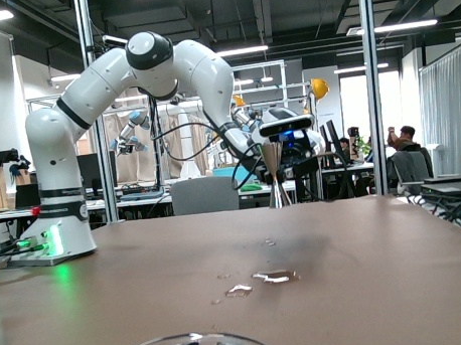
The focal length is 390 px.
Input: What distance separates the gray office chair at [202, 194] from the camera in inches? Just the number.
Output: 102.3
